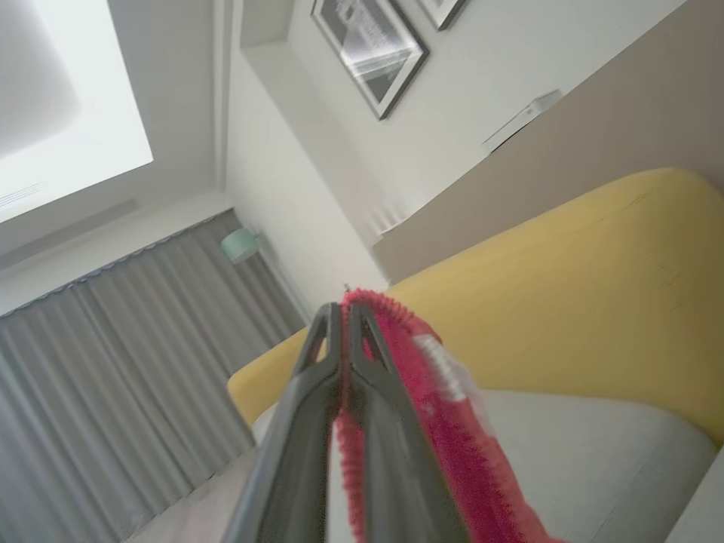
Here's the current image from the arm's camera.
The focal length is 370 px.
Figure out whether point (477,311) or point (215,294) is nearer the camera. point (477,311)
Which is the more faraway one, point (305,74) or point (238,375)? point (238,375)
What is the depth value of point (24,28)? In centimetres, please. 150 centimetres
For this image, determine the depth of point (348,136). In centimetres, please. 203 centimetres
